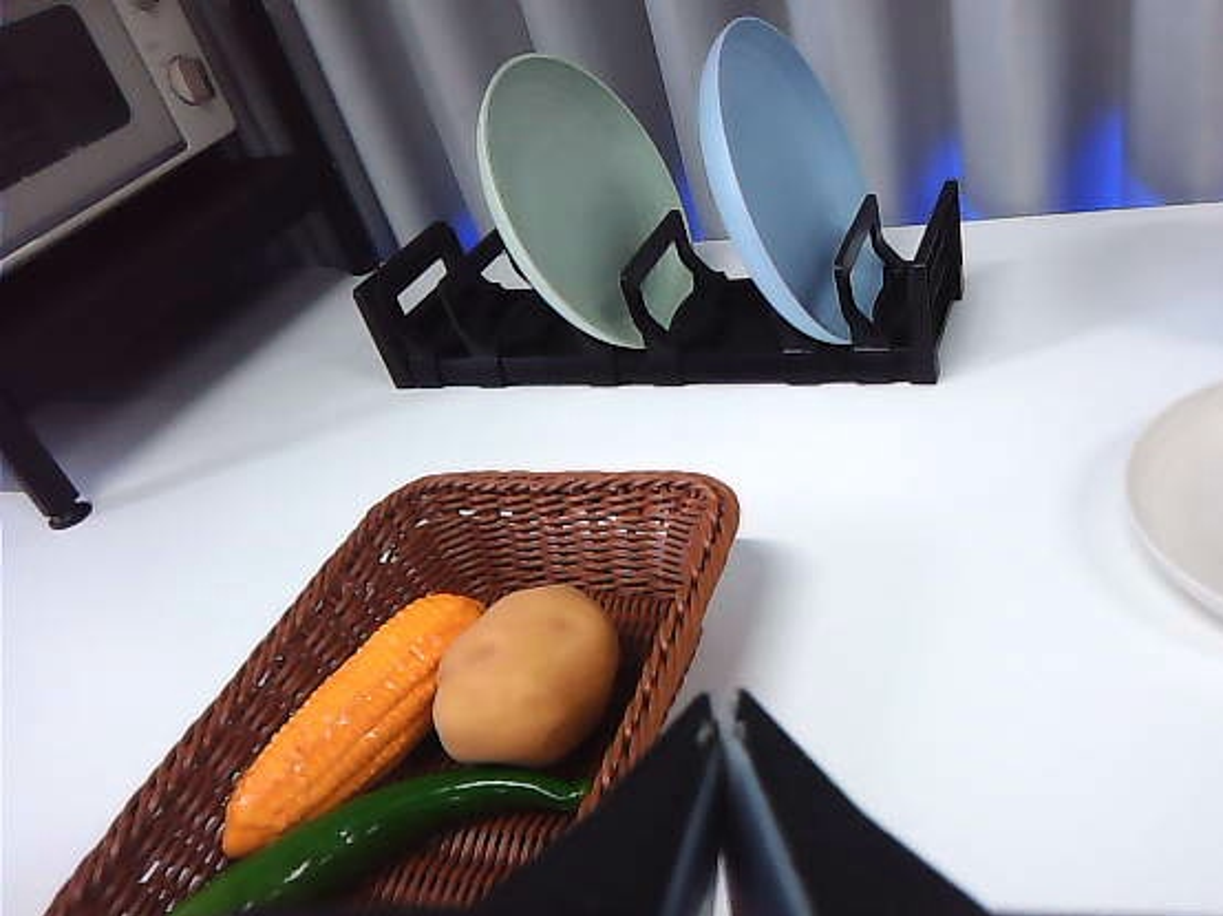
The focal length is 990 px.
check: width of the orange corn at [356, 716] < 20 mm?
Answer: No
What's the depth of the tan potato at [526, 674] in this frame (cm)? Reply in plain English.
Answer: The distance between the lens and the tan potato at [526, 674] is 38 cm.
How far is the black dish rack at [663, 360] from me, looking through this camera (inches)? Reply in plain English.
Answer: The black dish rack at [663, 360] appears at a camera distance of 26 in.
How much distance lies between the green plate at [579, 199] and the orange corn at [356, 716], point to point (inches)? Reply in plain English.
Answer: The straight-line distance between the green plate at [579, 199] and the orange corn at [356, 716] is 16 in.
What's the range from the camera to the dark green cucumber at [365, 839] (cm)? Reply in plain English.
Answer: The z-distance from the camera to the dark green cucumber at [365, 839] is 37 cm.
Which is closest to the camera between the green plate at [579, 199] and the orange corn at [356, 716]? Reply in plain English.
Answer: Between the green plate at [579, 199] and the orange corn at [356, 716], the one that comes first in depth is the orange corn.
